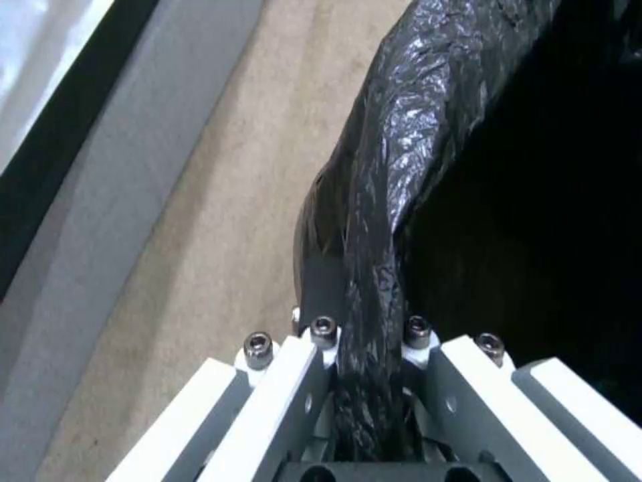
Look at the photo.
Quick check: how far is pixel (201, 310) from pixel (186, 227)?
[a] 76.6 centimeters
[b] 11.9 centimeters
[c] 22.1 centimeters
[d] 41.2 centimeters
[b]
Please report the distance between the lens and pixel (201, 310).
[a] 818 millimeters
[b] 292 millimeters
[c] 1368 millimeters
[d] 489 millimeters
[d]
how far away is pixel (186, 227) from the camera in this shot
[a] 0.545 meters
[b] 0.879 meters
[a]
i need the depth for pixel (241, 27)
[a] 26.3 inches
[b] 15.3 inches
[a]
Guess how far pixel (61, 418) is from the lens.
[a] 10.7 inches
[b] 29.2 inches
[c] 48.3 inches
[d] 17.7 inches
[d]
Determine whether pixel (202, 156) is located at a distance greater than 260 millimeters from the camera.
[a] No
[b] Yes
[b]
